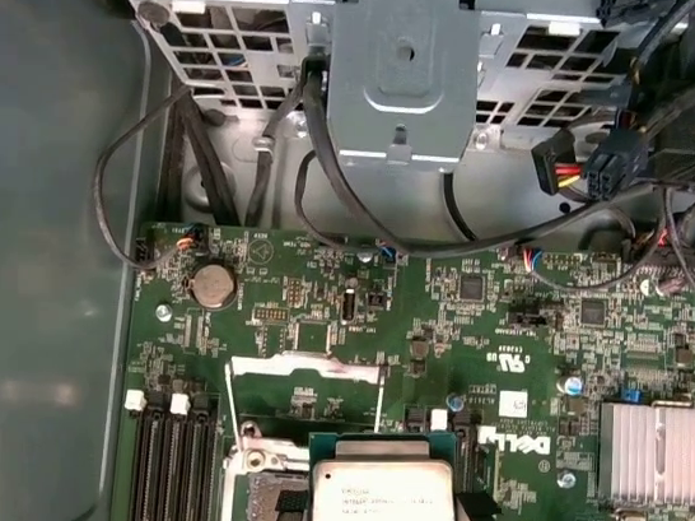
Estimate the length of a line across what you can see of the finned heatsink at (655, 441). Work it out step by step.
Physical size ≈ 4.2 cm
Edges: (653, 503), (657, 407)
Size in the image = √((657 - 653)² + (503 - 407)²) = 96 px
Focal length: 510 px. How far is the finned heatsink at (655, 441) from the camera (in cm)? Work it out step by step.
Depth = focal length · physical size / size in the image = 510 · 4.2 / 96 = 22.3 cm
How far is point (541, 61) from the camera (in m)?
0.196
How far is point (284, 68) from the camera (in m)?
0.214
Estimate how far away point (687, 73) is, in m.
0.169
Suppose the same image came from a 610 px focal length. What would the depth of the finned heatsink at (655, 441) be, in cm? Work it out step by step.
Depth = focal length · physical size / size in the image = 610 · 4.2 / 96 = 26.7 cm
